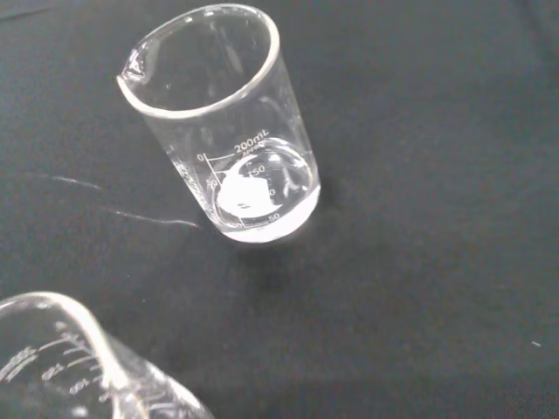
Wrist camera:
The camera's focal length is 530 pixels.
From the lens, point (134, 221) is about 31.4 cm away.
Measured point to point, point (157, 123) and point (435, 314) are 14.4 cm apart.
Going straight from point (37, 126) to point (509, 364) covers 34.7 cm.
